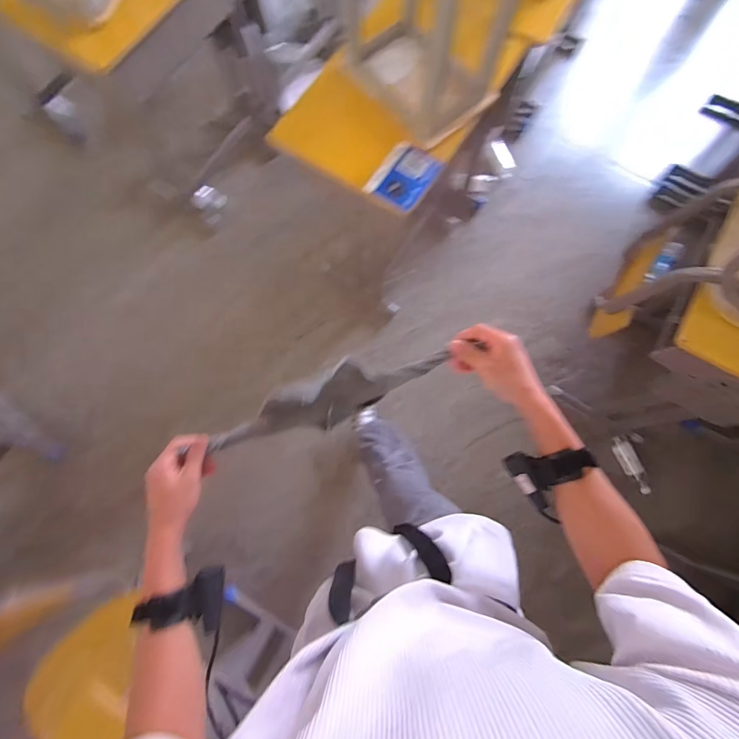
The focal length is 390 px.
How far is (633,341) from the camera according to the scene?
1.489 metres

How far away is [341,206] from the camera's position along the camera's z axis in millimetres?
1688

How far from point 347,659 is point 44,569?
68.12 inches

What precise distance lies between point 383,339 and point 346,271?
1.013 ft

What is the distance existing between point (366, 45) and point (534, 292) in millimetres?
1078

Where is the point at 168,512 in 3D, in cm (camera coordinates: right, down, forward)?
(-25.6, 18.2, 49.8)

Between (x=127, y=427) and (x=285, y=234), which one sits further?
(x=285, y=234)

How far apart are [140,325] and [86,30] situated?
87.6cm

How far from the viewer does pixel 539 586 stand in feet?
4.607

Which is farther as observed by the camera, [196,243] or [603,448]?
[196,243]

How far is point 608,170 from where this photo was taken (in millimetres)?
1733

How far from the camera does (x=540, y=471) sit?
1.558 feet

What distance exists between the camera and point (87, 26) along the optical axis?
1112 millimetres

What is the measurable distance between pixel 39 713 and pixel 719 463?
7.078 feet

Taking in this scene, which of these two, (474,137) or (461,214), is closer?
(474,137)

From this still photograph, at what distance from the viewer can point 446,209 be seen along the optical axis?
160.1 cm

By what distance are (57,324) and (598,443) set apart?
2016mm

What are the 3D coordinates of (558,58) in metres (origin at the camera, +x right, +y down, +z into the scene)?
(0.876, -1.445, 1.819)

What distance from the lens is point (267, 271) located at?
5.543 ft

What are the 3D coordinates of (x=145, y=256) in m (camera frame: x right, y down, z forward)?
(-0.901, -0.454, 1.574)

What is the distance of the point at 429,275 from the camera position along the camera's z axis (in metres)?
1.655
